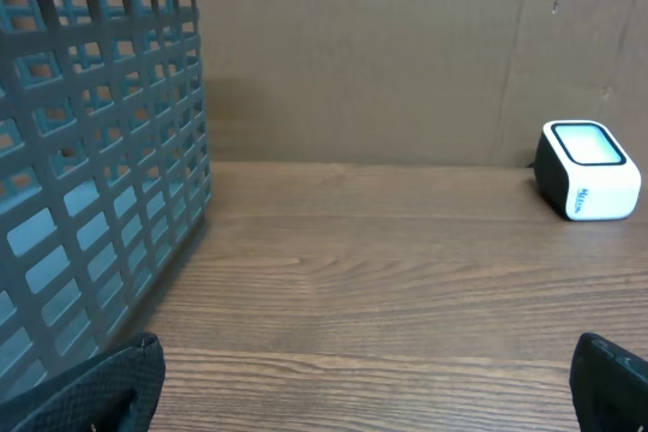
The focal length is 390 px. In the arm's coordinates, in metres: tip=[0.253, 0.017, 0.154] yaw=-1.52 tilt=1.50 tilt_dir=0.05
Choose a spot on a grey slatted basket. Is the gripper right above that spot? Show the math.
Grey slatted basket: pixel (94, 174)
Going straight down, the gripper lands: below the picture
Offset right in the picture ≈ -0.155 m
Offset up in the picture ≈ 0.141 m
Picture right, in the arm's axes = (cos(yaw), sin(yaw)) = (cos(-1.52), sin(-1.52)) = (0.051, -0.999)
Picture up, in the arm's axes = (-sin(yaw), cos(yaw)) = (0.999, 0.051)
Move = offset right · picture right + offset up · picture up = -0.155 · (0.051, -0.999) + 0.141 · (0.999, 0.051) = (0.133, 0.162) m
New position = tip + move = (0.253, 0.017) + (0.133, 0.162) = (0.386, 0.179) m
Distance to move = √(0.133² + 0.162²) = 0.210 m
Lined up (within 0.02 m)? 0.210 ≥ 0.02, so no
